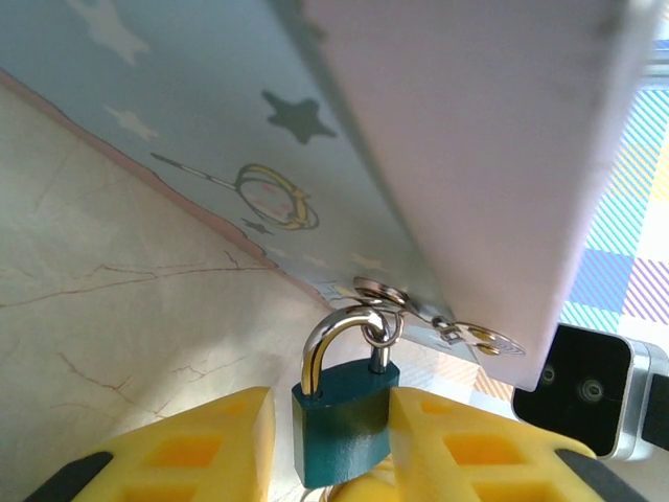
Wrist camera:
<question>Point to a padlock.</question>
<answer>(x=340, y=434)</answer>
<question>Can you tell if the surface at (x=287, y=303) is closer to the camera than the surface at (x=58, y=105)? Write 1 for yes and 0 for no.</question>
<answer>0</answer>
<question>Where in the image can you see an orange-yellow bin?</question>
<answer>I don't see the orange-yellow bin anywhere in the frame.</answer>
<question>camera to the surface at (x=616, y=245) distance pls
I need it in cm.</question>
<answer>The surface at (x=616, y=245) lies at roughly 61.5 centimeters from the camera.</answer>
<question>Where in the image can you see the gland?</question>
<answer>I can't find the gland in this picture.</answer>
